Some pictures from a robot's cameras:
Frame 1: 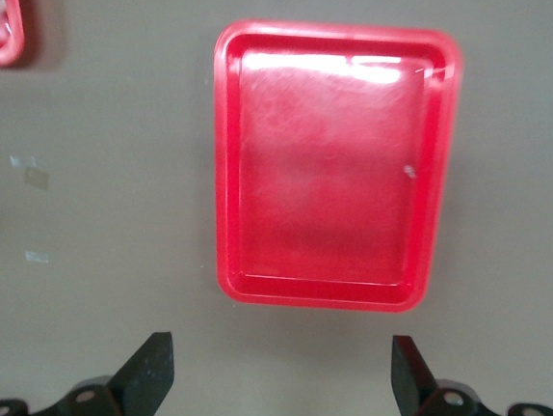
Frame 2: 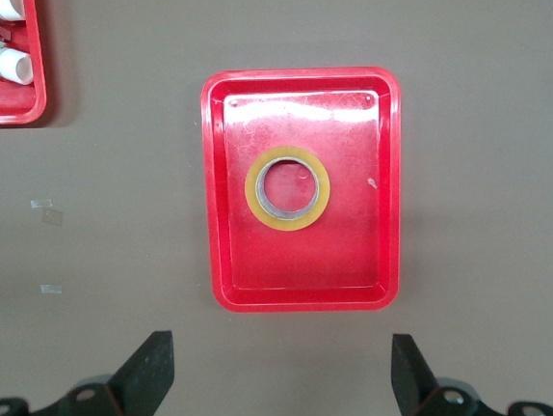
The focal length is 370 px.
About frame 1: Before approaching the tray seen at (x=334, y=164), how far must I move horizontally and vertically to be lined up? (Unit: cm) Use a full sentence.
For the TCP to aim directly at the tray seen at (x=334, y=164), the required in-plane correction is 4 centimeters right and 8 centimeters up.
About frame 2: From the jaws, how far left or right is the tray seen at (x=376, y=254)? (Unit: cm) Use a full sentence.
The left/right gap between the gripper fingers and the tray seen at (x=376, y=254) measures 11 centimeters right.
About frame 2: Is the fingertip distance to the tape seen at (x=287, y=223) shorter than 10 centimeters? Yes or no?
No
